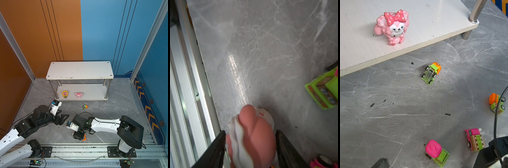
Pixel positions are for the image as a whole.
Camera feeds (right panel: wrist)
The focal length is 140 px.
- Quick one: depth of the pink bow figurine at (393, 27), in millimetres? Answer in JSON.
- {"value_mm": 272}
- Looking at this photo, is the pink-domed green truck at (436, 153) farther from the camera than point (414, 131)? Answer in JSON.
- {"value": false}
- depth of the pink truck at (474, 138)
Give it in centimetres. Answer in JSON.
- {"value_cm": 27.6}
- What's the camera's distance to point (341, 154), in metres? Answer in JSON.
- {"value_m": 0.266}
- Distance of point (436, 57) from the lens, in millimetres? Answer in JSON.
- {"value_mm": 405}
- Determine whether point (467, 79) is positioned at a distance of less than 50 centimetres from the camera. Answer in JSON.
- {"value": true}
